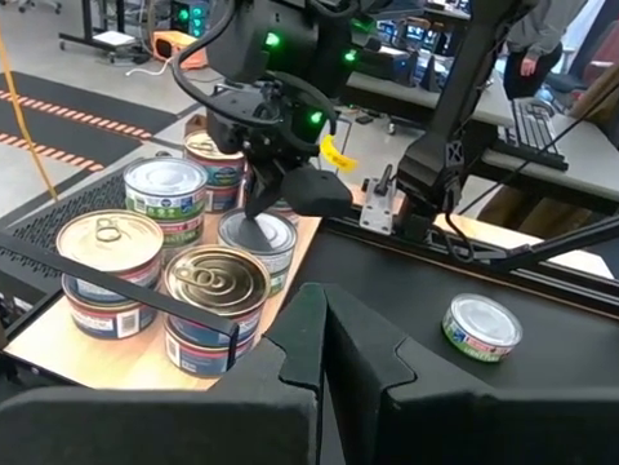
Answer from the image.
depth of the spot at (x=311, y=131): 373 millimeters
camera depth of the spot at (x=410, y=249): 662 millimeters
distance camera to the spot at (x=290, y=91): 346 millimeters
